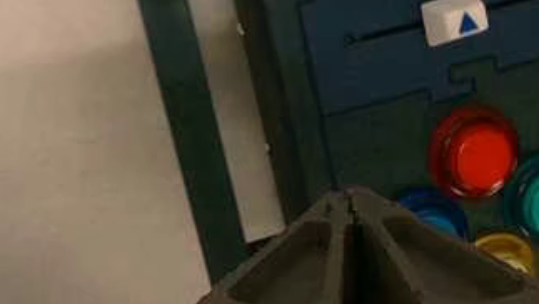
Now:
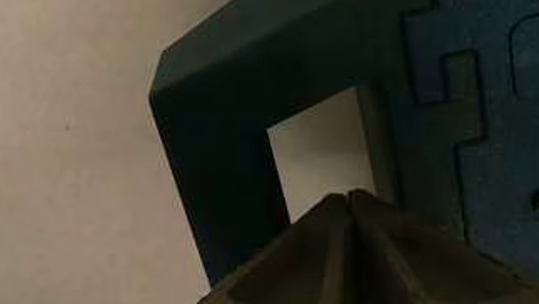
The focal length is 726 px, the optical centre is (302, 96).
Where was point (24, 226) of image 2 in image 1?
[10, 168]
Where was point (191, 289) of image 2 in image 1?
[132, 223]
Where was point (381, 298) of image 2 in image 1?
on the gripper
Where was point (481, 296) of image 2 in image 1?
on the gripper
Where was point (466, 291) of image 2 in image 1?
on the gripper
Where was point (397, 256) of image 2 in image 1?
on the gripper
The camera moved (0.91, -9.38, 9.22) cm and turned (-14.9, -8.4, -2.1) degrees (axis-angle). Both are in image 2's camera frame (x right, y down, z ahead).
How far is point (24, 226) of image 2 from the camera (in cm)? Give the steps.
Same point in image 1: (10, 168)
Lens distortion: small
Corrected for the turn = (10, 168) rotated by (14.9, 8.4, 2.1) degrees = (127, -30)
Disparity in y = -30 − 226 = -256 px
Pixels from centre = -30 − 96 = -126 px
Depth = (focal length × move down − pixels from centre × move ahead) ÷ disparity = (726 × (-9.38) − (-126) × 9.22) ÷ (-256) = (-6809.88 − (-1161.72)) ÷ (-256) = -5648.16 ÷ (-256) = 22.1 cm
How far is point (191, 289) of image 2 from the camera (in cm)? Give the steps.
Same point in image 1: (132, 223)
Lens distortion: small
Corrected for the turn = (132, 223) rotated by (14.9, 8.4, 2.1) degrees = (242, 28)
Disparity in y = 28 − 289 = -261 px
Pixels from centre = 28 − 96 = -68 px
Depth = (focal length × move down − pixels from centre × move ahead) ÷ disparity = (726 × (-9.38) − (-68) × 9.22) ÷ (-261) = (-6809.88 − (-626.96)) ÷ (-261) = -6182.92 ÷ (-261) = 23.7 cm
